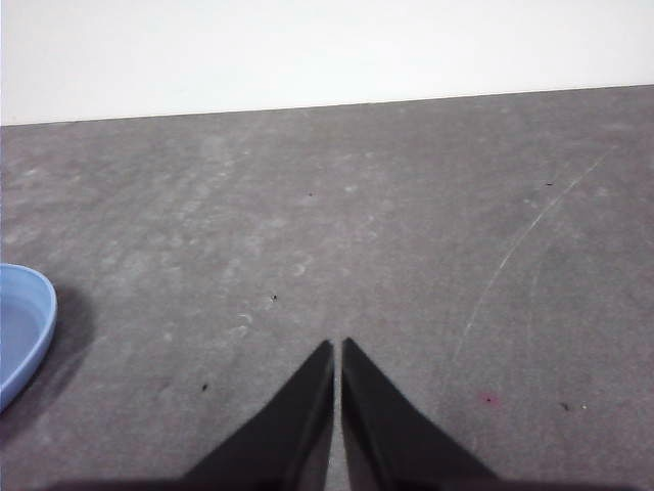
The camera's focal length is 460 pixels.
- From where this photo was taken, how far away is the blue plate at 20,327? Answer in a sentence.
- The picture puts the blue plate at 20,327 at a depth of 12.7 in.
- what is distance between the blue plate at 20,327 and the surface at 19,76
Answer in a sentence.
- The distance from the blue plate at 20,327 to the surface at 19,76 is 22.2 in.
- What's the depth to the surface at 291,254? Tell me briefly.
- The surface at 291,254 sits 14.8 in from the camera.
